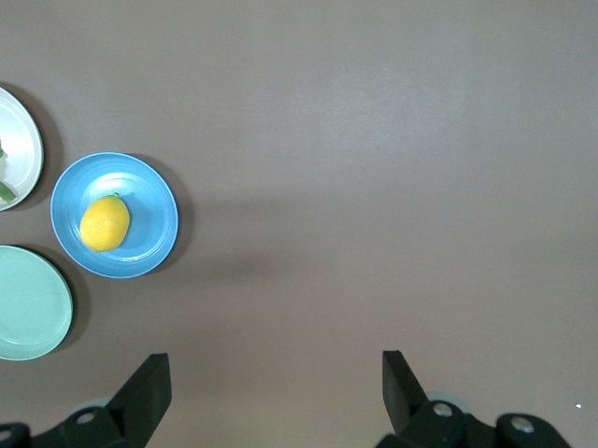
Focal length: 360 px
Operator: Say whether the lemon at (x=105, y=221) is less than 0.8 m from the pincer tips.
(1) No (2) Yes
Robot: 2
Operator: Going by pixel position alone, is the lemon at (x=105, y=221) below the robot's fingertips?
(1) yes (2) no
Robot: 2
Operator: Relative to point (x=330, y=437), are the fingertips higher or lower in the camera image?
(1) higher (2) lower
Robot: 1
